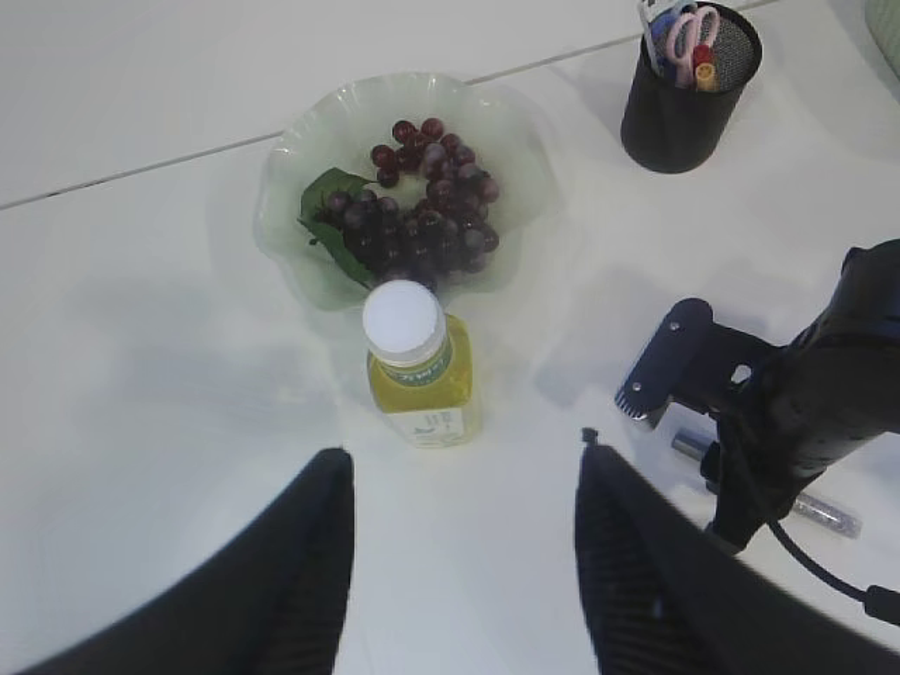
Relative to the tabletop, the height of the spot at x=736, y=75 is 9.1 cm.
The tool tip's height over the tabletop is 38.6 cm.
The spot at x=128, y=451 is 0.0 cm above the tabletop.
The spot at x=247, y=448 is 0.0 cm above the tabletop.
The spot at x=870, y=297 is 23.9 cm above the tabletop.
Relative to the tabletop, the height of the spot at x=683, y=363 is 12.6 cm.
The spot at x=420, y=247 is 6.3 cm above the tabletop.
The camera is 50.9 cm above the tabletop.
